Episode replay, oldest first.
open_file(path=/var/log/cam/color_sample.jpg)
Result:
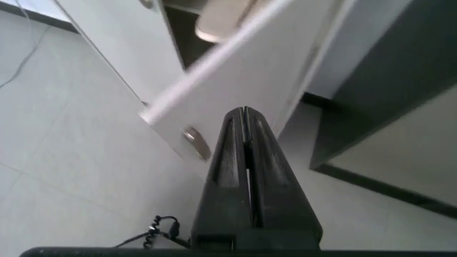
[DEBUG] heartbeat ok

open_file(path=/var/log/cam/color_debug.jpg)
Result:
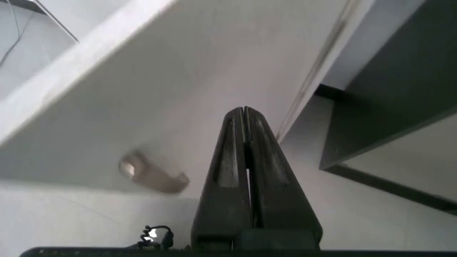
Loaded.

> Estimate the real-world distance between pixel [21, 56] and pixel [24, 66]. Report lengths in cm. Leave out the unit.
8
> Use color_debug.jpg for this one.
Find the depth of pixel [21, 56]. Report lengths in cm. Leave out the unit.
88
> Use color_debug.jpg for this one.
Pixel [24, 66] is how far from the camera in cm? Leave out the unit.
94
